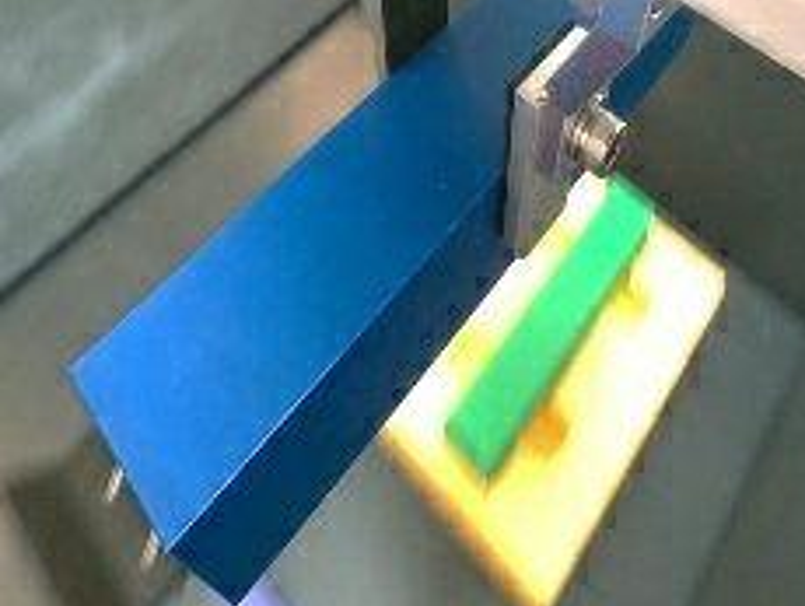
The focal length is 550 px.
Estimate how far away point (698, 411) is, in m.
0.43
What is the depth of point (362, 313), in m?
0.10
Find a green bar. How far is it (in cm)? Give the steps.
Pixel: (509, 390)
Edges: (466, 454), (636, 189)
Size in the image = √((636 − 466)² + (454 − 189)²) = 315 px
Actual size ≈ 20.4 cm
Depth = focal length × actual size / size in the image = 550 × 20.4 / 315 = 35.6 cm
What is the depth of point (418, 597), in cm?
37.3
